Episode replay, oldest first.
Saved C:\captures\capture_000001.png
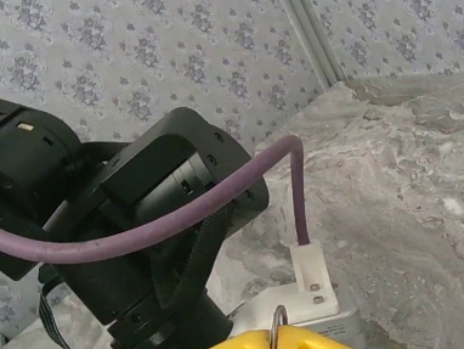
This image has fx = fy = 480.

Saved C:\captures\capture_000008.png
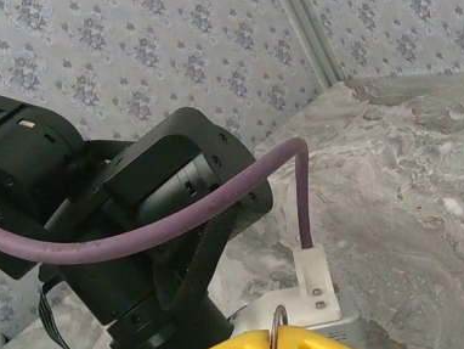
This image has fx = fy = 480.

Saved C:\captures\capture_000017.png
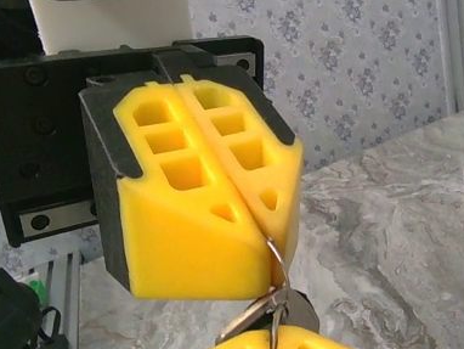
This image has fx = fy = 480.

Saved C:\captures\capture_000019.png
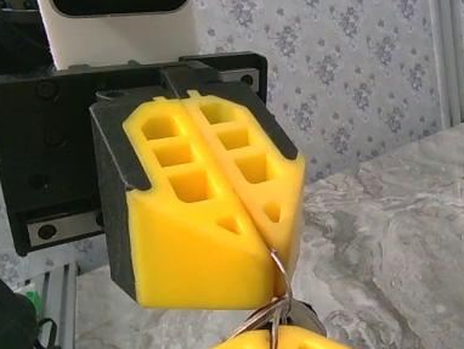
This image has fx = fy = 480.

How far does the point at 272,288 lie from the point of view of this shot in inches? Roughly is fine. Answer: The point at 272,288 sits about 4 in away.
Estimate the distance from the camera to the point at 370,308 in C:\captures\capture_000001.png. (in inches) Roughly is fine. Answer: Depth: 15 in.
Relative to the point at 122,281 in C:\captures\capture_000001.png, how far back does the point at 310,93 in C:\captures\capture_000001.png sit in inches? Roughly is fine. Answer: Around 27 in deeper.
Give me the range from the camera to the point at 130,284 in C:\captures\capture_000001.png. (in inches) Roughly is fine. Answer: Estimated at 10 in.
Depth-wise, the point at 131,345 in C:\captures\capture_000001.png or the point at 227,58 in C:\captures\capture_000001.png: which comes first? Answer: Pretty sure it's the point at 131,345 in C:\captures\capture_000001.png.
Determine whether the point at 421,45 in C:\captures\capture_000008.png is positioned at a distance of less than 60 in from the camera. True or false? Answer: True.
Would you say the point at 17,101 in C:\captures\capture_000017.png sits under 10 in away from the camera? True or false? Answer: True.
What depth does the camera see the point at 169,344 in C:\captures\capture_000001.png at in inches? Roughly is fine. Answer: Somewhere near 10 in.
